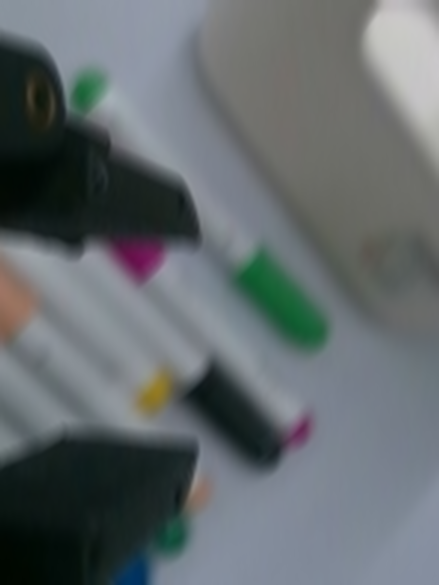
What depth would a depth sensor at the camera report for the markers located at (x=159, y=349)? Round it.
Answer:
approximately 22 centimeters
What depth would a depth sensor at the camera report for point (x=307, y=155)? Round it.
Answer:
approximately 23 centimeters
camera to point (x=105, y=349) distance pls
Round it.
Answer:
approximately 22 centimeters
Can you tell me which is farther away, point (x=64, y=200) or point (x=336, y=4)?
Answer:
point (x=336, y=4)
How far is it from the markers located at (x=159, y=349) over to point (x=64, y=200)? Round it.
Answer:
approximately 15 centimeters
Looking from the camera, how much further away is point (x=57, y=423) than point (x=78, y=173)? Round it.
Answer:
approximately 13 centimeters
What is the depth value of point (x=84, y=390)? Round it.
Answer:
approximately 21 centimeters
